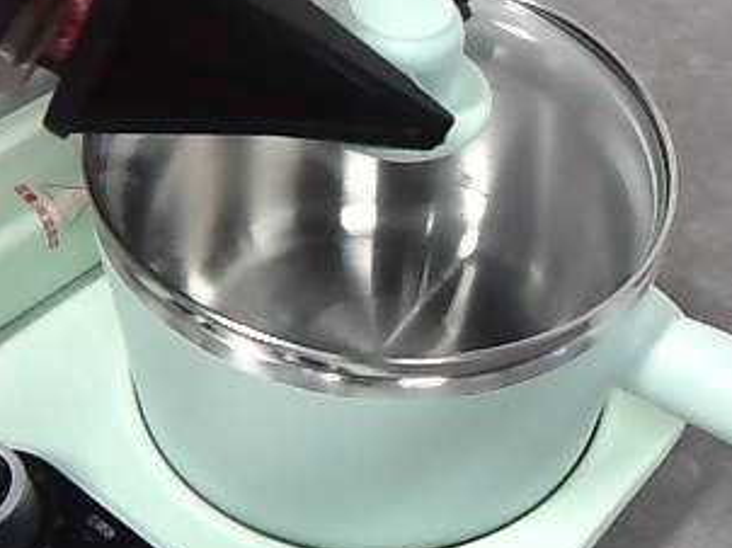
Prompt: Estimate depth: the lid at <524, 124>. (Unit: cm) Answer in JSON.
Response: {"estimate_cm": 32.5}

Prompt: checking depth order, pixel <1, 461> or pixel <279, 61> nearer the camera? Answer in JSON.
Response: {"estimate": "pixel <279, 61>"}

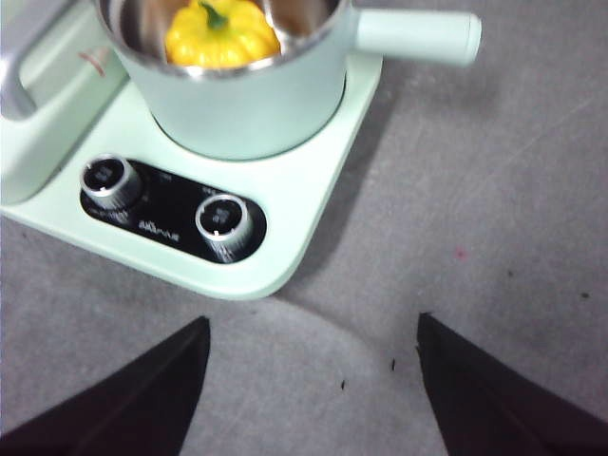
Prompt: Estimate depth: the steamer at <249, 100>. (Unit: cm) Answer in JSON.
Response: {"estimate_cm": 25.1}

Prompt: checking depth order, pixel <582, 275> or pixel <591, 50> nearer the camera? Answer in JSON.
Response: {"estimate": "pixel <582, 275>"}

